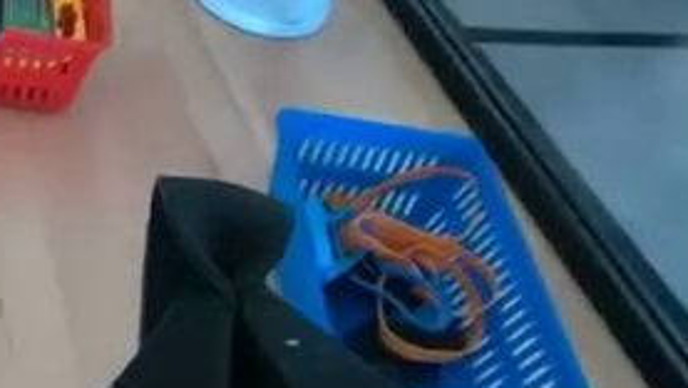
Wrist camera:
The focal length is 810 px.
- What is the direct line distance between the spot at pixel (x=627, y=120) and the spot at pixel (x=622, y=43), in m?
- approx. 0.418 meters
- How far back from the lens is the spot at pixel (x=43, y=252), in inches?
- approx. 13.7 inches
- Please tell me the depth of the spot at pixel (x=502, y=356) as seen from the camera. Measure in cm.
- approx. 38.9 centimeters
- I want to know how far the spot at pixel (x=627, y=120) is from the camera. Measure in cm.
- approx. 241.4 centimeters
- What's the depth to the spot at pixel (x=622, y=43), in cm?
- approx. 272.6 centimeters
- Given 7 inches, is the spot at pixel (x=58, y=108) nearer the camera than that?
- nope
